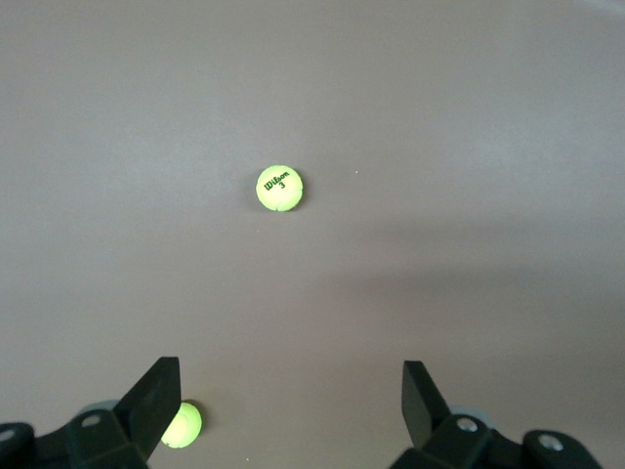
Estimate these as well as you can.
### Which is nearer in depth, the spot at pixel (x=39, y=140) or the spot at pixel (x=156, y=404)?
the spot at pixel (x=156, y=404)

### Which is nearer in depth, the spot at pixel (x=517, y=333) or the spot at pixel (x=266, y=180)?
the spot at pixel (x=266, y=180)

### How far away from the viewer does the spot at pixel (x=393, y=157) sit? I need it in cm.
59.8 cm

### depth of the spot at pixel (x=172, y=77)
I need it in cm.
57.8 cm

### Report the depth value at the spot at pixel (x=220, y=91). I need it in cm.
58.2 cm

